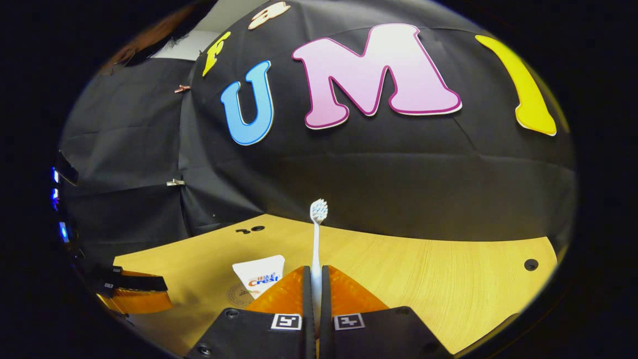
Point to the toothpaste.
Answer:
(261, 273)

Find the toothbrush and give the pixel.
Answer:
(317, 244)

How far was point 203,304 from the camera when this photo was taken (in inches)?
7.19

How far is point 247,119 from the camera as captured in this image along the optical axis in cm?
54.1

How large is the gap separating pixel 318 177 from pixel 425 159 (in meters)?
0.271

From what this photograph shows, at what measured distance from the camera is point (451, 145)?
0.847 ft

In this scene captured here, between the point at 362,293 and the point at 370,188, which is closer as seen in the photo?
the point at 362,293

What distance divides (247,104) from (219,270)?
57.1 centimetres

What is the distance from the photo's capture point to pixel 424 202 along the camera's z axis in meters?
0.325

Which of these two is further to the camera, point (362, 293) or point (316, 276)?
point (316, 276)

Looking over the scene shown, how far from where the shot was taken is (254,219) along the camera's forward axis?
72.3 cm

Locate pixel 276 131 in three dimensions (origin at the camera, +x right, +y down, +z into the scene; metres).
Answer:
(-0.123, -0.161, 0.491)

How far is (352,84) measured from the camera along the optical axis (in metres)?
0.327

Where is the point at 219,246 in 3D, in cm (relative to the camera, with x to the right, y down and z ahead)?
(-31.6, 23.5, 45.8)

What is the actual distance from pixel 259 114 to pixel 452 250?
2.188ft

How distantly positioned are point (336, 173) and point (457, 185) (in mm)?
282

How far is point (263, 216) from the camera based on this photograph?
75.2cm

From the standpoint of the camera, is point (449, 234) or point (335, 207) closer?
point (449, 234)

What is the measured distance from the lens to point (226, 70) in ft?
1.794
